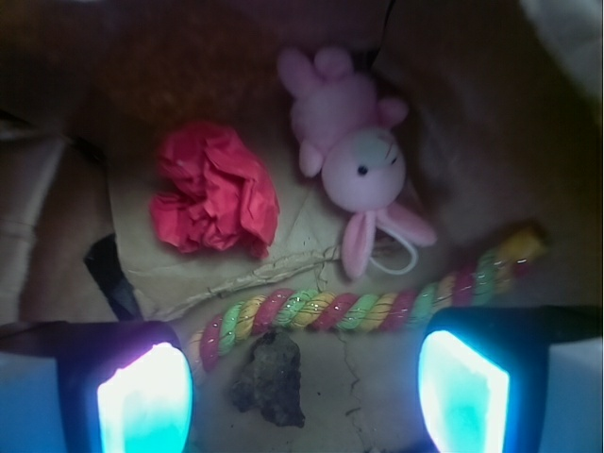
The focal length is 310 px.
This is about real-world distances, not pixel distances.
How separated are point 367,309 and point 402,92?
0.112 meters

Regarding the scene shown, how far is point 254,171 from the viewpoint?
0.123 metres

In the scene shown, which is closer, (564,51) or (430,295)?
(564,51)

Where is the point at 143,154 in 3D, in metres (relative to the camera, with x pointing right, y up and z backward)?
(-0.081, 0.043, -0.173)

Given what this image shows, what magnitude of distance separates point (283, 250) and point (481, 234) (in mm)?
104

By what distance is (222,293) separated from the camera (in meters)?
0.160

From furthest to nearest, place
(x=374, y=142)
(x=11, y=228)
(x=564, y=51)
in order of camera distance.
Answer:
(x=374, y=142), (x=11, y=228), (x=564, y=51)

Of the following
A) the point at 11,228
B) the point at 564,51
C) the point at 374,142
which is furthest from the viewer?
the point at 374,142

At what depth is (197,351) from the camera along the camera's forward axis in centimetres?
15.3

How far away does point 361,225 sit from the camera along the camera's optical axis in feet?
0.516

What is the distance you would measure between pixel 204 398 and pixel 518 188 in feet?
0.601

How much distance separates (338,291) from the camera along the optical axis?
0.561 feet

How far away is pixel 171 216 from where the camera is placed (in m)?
0.149

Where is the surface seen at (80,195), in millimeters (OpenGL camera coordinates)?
(-104, 18, -152)

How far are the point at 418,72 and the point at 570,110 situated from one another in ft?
0.218

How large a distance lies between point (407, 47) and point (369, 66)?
0.88 inches

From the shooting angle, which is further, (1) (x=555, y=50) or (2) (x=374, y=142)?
(2) (x=374, y=142)

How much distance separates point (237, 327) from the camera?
0.153m

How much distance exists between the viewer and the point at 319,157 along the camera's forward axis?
6.06 inches

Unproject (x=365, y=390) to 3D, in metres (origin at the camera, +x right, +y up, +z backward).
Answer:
(0.043, -0.087, -0.168)

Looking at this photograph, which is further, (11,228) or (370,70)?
(370,70)

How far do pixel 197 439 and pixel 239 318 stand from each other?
2.84 inches

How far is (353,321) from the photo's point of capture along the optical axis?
0.154 meters
